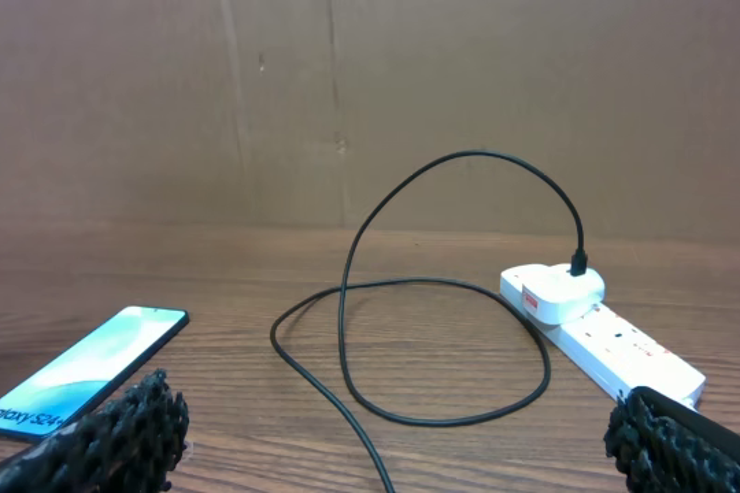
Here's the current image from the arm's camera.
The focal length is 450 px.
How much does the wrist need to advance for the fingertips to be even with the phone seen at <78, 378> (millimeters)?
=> 209 mm.
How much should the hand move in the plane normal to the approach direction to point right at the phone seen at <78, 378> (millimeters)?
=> 272 mm to the left, 179 mm down.
